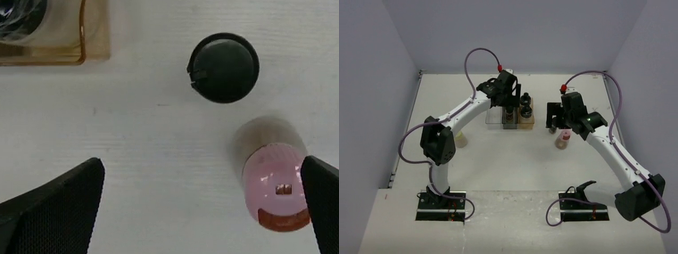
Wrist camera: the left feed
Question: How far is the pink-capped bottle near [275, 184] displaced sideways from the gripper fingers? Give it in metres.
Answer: Right 0.042 m.

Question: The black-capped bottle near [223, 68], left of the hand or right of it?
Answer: Right.

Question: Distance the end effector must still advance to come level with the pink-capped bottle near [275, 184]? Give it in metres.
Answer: Approximately 0.019 m.

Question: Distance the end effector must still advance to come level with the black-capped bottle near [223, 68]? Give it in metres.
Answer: Approximately 0.068 m.

